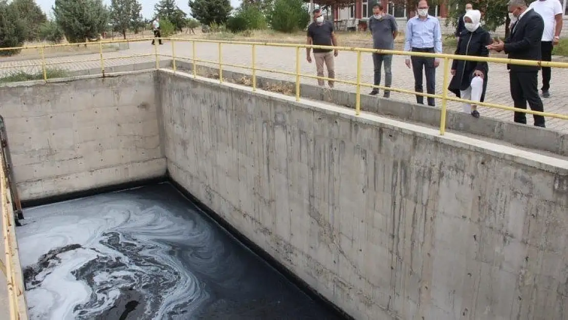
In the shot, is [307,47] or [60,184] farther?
[60,184]

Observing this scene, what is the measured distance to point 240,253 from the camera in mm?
10578

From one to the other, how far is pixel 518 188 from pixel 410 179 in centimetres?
142

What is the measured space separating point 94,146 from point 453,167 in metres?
10.9

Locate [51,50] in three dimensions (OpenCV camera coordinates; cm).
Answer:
(-988, -463, 2147)

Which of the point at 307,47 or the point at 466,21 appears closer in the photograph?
the point at 466,21

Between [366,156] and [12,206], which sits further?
[12,206]

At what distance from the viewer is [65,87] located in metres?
13.2

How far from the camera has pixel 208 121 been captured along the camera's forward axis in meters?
11.4

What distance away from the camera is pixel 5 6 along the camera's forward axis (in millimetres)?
22359

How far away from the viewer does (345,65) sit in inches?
539

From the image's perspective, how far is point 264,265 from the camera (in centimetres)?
995

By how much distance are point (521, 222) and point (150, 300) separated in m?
6.55

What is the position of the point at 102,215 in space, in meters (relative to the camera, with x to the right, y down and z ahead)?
(-4.60, 1.41, 12.78)

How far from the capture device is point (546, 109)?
742 centimetres

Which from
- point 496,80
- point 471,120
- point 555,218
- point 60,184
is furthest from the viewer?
point 60,184

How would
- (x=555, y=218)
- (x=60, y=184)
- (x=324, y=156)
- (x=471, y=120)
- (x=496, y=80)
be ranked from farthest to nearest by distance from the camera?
(x=60, y=184)
(x=496, y=80)
(x=324, y=156)
(x=471, y=120)
(x=555, y=218)

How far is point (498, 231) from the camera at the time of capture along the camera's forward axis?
5152 millimetres

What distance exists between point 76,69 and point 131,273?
7.57 m

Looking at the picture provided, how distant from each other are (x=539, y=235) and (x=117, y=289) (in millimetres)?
7427

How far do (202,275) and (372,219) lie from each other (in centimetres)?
445

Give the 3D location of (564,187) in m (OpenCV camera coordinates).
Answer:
(2.52, 0.24, 4.55)

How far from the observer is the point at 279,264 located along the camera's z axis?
951cm
